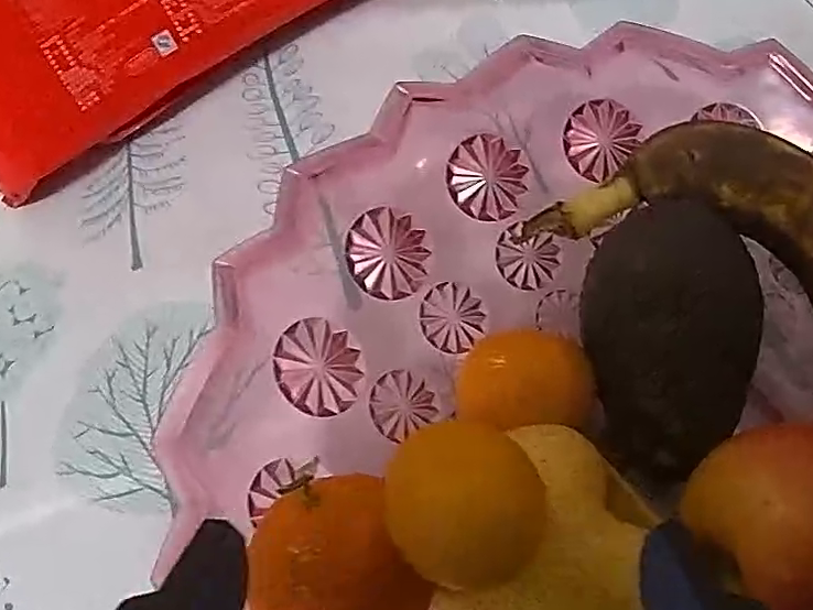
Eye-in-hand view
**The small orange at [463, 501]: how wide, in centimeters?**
About 3.1cm across.

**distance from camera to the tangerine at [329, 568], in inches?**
It's roughly 5.2in from the lens.

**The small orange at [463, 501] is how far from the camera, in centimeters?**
12.3cm, roughly.

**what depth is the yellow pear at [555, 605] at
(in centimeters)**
It's roughly 13.8cm from the lens.

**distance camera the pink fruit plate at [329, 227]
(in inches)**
Approximately 7.9in.

